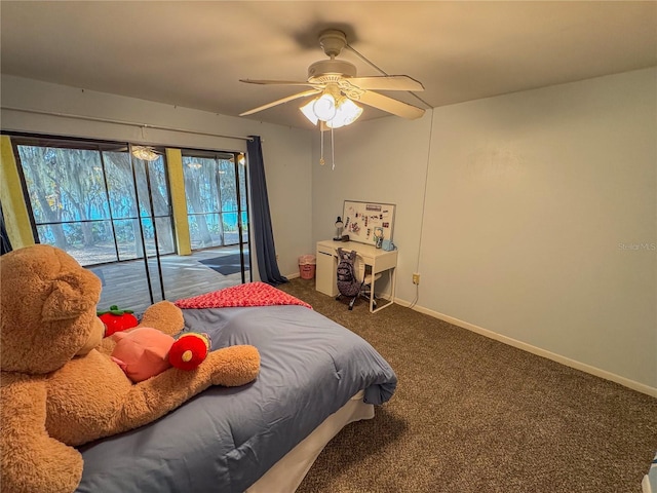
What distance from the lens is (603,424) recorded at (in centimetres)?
173

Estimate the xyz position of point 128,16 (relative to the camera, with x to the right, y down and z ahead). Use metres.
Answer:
(-0.94, -1.08, 1.29)

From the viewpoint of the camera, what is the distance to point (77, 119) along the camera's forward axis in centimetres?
236

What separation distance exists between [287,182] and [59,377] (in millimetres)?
3406

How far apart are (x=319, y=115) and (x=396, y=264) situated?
7.56 ft

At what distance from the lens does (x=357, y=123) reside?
3.46 meters

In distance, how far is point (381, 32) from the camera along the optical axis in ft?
4.58

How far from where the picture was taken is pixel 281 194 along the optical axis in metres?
3.93

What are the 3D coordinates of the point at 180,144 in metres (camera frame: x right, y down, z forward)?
(-1.59, -1.10, 2.93)

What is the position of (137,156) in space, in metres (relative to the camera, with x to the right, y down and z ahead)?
(-1.97, -0.92, 2.81)

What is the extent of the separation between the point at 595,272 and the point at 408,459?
6.47ft

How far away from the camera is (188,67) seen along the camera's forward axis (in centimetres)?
186

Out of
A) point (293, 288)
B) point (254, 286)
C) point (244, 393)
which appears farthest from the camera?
point (293, 288)

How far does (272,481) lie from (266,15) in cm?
215

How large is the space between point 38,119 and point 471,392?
3988 mm

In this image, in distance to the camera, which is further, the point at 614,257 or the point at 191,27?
the point at 614,257

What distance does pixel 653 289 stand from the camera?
190cm

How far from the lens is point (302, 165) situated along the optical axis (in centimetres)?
409

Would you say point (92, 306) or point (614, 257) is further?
point (614, 257)

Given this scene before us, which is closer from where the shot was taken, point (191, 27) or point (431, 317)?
point (191, 27)

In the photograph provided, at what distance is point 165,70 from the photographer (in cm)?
192

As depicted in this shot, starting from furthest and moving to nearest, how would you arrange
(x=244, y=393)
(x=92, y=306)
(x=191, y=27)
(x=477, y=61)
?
(x=477, y=61), (x=191, y=27), (x=244, y=393), (x=92, y=306)

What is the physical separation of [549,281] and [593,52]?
64.0 inches
